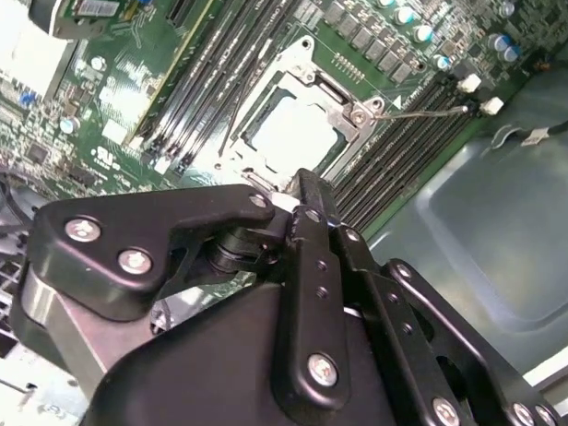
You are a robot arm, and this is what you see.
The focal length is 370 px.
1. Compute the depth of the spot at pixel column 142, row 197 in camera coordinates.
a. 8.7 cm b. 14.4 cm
a
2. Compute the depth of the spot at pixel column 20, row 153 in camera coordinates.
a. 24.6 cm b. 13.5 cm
a
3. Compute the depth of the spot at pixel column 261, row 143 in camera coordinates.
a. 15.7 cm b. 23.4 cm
b
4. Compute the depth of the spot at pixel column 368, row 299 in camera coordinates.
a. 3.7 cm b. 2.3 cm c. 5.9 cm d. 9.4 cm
d
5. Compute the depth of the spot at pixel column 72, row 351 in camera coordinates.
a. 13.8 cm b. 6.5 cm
b
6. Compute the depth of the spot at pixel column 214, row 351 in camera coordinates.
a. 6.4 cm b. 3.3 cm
a
